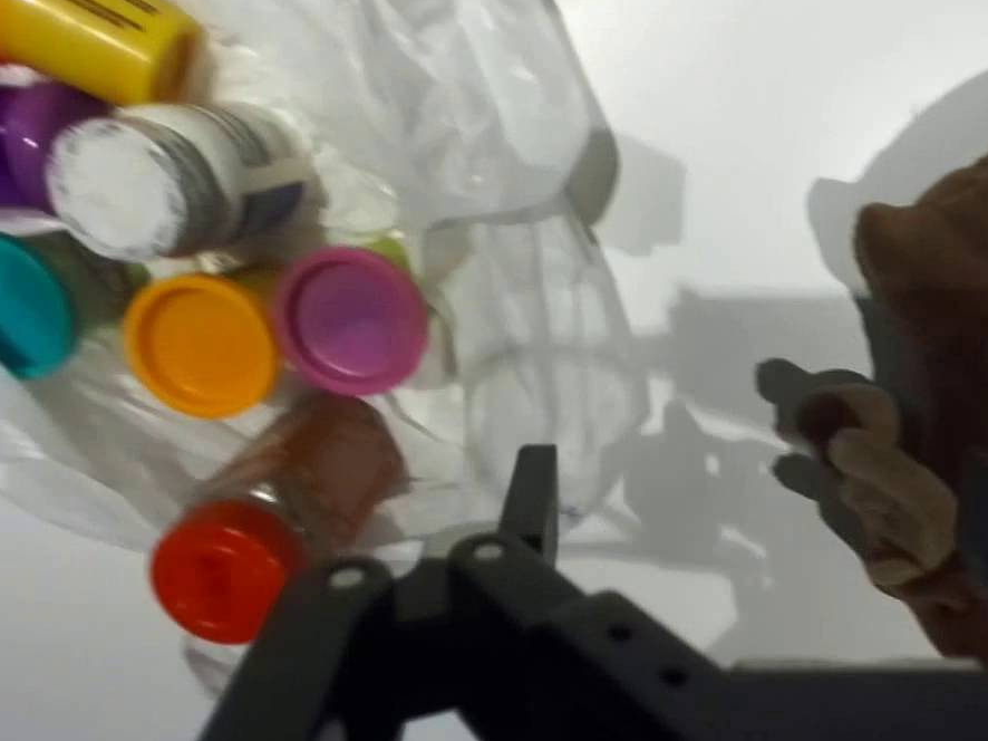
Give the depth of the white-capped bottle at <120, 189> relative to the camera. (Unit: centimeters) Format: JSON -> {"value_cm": 23.2}
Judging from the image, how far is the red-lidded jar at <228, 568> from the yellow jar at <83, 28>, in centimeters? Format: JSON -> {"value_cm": 17.6}
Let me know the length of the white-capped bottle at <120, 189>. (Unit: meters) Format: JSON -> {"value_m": 0.085}
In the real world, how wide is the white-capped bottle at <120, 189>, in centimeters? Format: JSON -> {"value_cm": 4.5}
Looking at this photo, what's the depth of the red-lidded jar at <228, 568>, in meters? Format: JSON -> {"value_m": 0.249}
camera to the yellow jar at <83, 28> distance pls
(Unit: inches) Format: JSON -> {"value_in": 10.2}
